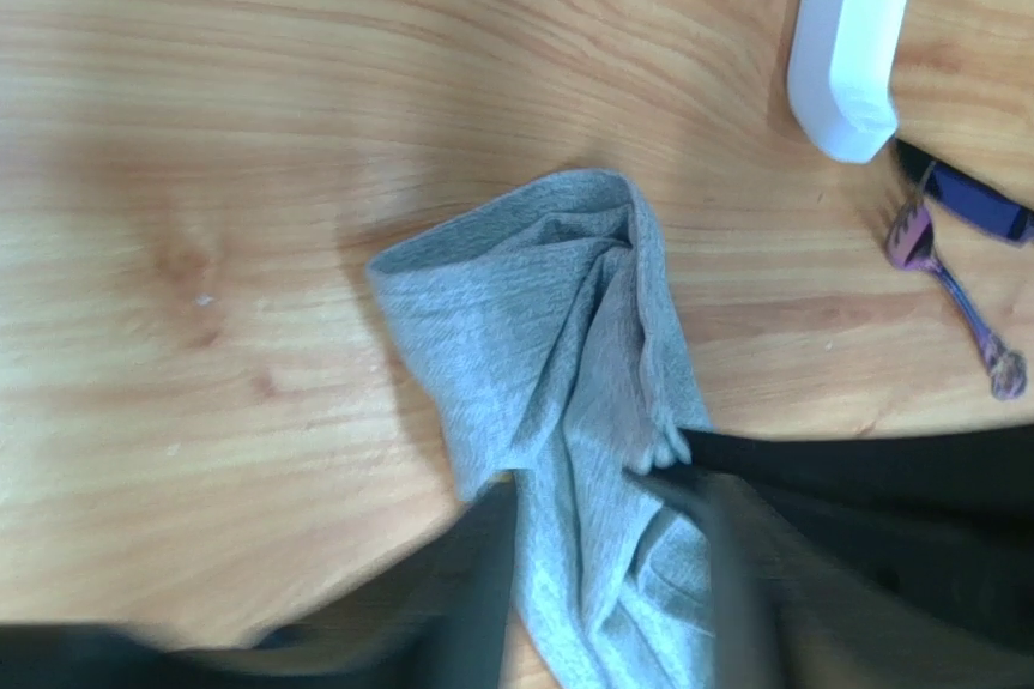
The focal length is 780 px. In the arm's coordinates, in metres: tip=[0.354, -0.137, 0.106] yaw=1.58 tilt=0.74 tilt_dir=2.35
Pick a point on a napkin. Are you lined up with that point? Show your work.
Napkin: pixel (560, 361)
Where the gripper would land if lowered vertically: (466, 377)
Offset right in the image: about 0.027 m
Offset up in the image: about 0.001 m
Image right, in the arm's axes = (cos(yaw), sin(yaw)) = (cos(1.58), sin(1.58)) = (-0.009, 1.000)
Image up, in the arm's axes = (-sin(yaw), cos(yaw)) = (-1.000, -0.009)
Move = offset right * image right + offset up * image up = 0.027 * (-0.009, 1.000) + 0.001 * (-1.000, -0.009) = (-0.001, 0.027) m
Target = tip + move = (0.354, -0.137) + (-0.001, 0.027) = (0.353, -0.110) m
Length of the move = sqrt((-0.001)^2 + 0.027^2) = 0.027 m
Lined up (within 0.02 m)? 0.027 >= 0.02, so no
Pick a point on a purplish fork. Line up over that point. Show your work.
Purplish fork: pixel (956, 296)
Where the gripper would land if lowered vertically: (466, 377)
Offset right in the image: about 0.245 m
Offset up in the image: about -0.016 m, ignoring height (the point only appears above the landing spot because of the viewpoint)
Image right, in the arm's axes = (cos(yaw), sin(yaw)) = (cos(1.58), sin(1.58)) = (-0.009, 1.000)
Image up, in the arm's axes = (-sin(yaw), cos(yaw)) = (-1.000, -0.009)
Move = offset right * image right + offset up * image up = 0.245 * (-0.009, 1.000) + (-0.016) * (-1.000, -0.009) = (0.014, 0.245) m
Target = tip + move = (0.354, -0.137) + (0.014, 0.245) = (0.368, 0.108) m
Length of the move = sqrt(0.014^2 + 0.245^2) = 0.245 m
Already lined up (within 0.02 m)? 0.245 >= 0.02, so no
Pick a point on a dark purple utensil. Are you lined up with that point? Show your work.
Dark purple utensil: pixel (1003, 219)
Where the gripper would land if lowered vertically: (466, 377)
Offset right in the image: about 0.269 m
Offset up in the image: about 0.017 m
Image right, in the arm's axes = (cos(yaw), sin(yaw)) = (cos(1.58), sin(1.58)) = (-0.009, 1.000)
Image up, in the arm's axes = (-sin(yaw), cos(yaw)) = (-1.000, -0.009)
Move = offset right * image right + offset up * image up = 0.269 * (-0.009, 1.000) + 0.017 * (-1.000, -0.009) = (-0.019, 0.269) m
Target = tip + move = (0.354, -0.137) + (-0.019, 0.269) = (0.335, 0.132) m
Length of the move = sqrt((-0.019)^2 + 0.269^2) = 0.270 m
Lined up (within 0.02 m)? 0.270 >= 0.02, so no
